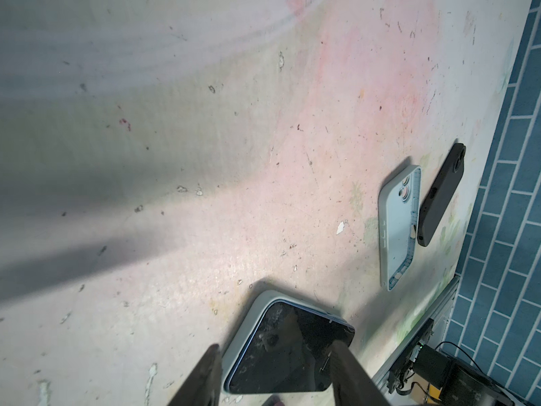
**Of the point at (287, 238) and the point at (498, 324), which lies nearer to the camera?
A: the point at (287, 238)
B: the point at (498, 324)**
A

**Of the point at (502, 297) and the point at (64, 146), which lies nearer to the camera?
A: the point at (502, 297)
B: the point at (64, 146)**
B

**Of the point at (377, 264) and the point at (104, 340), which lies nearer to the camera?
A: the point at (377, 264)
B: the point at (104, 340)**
B

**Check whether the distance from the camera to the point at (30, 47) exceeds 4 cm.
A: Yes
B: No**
A

